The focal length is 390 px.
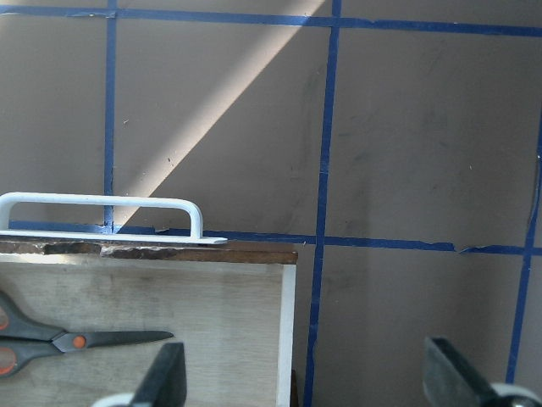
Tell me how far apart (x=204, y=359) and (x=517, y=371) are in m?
0.370

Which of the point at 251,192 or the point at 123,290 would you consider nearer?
the point at 123,290

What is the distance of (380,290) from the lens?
0.450 meters

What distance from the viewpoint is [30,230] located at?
449 millimetres

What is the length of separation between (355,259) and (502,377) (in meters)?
0.226

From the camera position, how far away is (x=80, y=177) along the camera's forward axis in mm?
442

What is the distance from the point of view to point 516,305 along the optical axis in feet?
1.471

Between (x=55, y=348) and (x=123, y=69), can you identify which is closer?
(x=55, y=348)

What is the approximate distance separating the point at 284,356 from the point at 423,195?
237mm

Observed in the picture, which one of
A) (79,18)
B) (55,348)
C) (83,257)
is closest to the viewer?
(83,257)

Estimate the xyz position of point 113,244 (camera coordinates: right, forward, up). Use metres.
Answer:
(-0.113, 0.279, -0.028)

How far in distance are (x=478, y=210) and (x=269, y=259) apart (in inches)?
11.23

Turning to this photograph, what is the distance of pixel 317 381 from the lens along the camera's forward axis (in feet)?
1.522

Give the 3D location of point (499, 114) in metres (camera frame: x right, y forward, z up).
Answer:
(0.246, 0.424, 0.098)

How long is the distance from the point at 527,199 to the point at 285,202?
0.877ft

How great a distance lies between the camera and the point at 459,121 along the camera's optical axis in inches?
16.77

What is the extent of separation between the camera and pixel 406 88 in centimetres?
42.3

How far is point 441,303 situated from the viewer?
0.450m

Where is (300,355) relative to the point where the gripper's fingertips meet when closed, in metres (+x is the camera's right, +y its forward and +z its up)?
(0.021, 0.300, -0.118)

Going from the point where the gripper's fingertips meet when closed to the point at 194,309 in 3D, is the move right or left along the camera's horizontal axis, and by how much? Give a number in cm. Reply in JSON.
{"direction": "left", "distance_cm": 7.9}

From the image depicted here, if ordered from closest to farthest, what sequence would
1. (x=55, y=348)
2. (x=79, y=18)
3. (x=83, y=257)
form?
1. (x=83, y=257)
2. (x=55, y=348)
3. (x=79, y=18)

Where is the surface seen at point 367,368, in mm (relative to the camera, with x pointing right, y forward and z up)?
(112, 461, -191)

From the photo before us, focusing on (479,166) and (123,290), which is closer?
(123,290)

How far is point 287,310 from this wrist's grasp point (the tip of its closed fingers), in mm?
158

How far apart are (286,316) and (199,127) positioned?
0.749ft

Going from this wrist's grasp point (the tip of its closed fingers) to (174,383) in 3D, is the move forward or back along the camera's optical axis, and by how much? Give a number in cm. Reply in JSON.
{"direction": "back", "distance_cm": 2.9}

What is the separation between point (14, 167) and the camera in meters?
0.442
